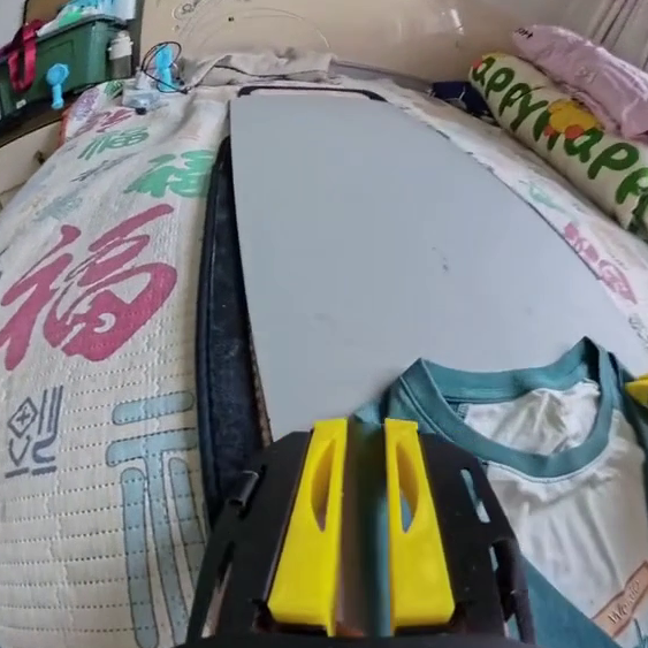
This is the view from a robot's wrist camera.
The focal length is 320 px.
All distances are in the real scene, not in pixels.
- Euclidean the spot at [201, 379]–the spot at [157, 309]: 13 centimeters
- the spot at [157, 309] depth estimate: 36 centimeters
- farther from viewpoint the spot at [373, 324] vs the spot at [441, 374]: The spot at [373, 324]
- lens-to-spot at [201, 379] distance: 29 centimeters
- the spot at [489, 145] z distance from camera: 117 centimeters
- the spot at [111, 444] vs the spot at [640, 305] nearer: The spot at [111, 444]
